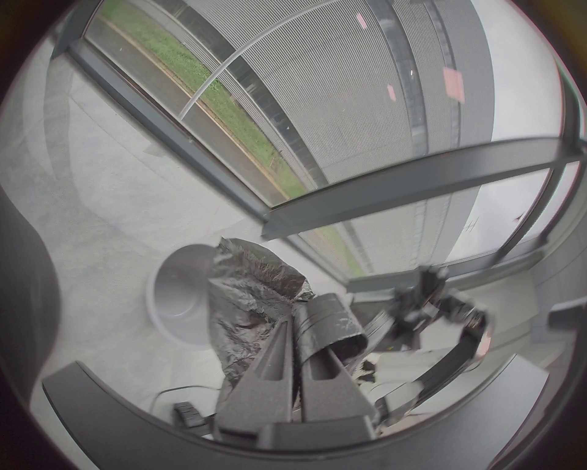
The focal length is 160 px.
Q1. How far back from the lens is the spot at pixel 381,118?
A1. About 39.7 centimetres from the camera.

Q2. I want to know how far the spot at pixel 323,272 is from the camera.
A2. Depth: 137.9 centimetres.

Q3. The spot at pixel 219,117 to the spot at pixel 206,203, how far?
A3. Around 32.5 centimetres.

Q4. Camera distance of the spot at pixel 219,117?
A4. Roughly 44.2 centimetres.

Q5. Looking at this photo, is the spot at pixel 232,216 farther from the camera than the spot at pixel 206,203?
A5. Yes

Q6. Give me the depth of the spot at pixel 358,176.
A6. It's roughly 59.4 centimetres from the lens.

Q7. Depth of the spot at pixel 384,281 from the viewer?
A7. Roughly 167.6 centimetres from the viewpoint.

